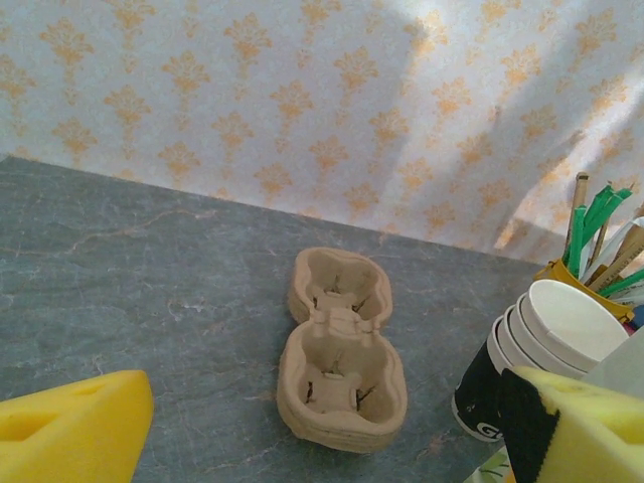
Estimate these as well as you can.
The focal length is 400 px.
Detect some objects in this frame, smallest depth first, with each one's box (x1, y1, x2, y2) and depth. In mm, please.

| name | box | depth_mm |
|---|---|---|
| stacked paper cup | [452, 280, 628, 442] | 305 |
| green plastic stick | [598, 269, 644, 297] | 463 |
| green plastic stick | [568, 205, 587, 279] | 464 |
| green plastic stick | [585, 184, 615, 225] | 472 |
| wooden stick | [589, 226, 644, 292] | 478 |
| wooden stick | [565, 171, 589, 249] | 492 |
| yellow container | [533, 259, 635, 324] | 496 |

